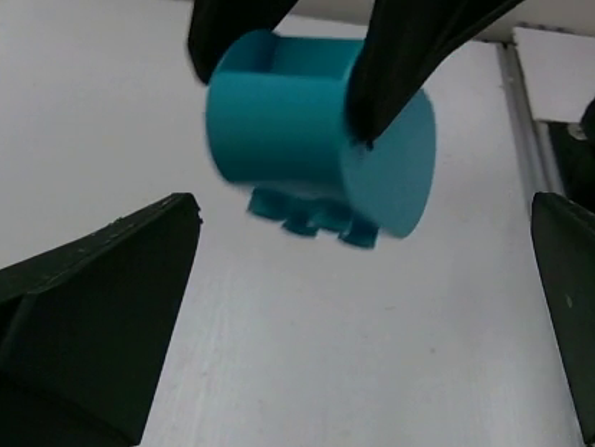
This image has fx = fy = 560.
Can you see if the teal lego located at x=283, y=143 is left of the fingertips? yes
